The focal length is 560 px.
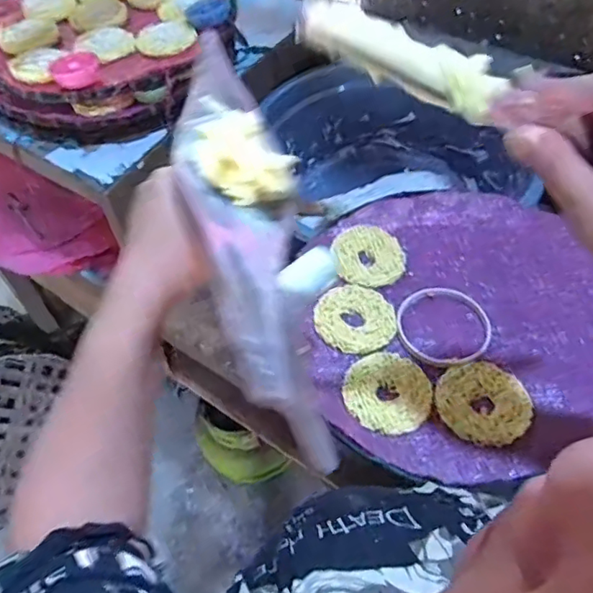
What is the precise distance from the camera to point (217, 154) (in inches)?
11.28

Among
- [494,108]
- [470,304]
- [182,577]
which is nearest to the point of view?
[494,108]

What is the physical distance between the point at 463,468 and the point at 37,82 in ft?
2.106

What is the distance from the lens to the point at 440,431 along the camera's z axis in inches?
19.58

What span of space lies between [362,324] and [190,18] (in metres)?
0.483

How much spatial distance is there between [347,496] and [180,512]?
3.698 feet

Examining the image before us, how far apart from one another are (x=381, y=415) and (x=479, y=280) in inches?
7.65

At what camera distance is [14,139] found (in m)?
0.719

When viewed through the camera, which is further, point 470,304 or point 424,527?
point 470,304

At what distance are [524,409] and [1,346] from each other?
53.98 inches

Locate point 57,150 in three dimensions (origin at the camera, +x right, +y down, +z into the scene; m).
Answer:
(-0.308, -0.189, 0.704)

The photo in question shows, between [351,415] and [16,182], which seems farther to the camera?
[16,182]

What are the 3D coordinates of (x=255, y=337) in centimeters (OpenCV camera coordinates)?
(-1.9, 1.8, 25.2)

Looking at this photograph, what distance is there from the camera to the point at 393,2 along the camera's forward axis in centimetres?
108.9

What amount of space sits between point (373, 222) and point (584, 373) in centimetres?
26.4

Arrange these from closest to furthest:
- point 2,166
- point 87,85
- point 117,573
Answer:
point 117,573
point 87,85
point 2,166

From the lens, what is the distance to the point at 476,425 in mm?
495

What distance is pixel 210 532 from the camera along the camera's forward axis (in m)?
1.376

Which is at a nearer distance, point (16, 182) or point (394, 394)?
point (394, 394)

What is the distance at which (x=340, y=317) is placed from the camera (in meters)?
0.573

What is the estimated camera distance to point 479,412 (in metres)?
0.507

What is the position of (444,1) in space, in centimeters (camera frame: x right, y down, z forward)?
(27.6, -55.0, 102.7)

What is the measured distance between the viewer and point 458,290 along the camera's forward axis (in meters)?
0.590
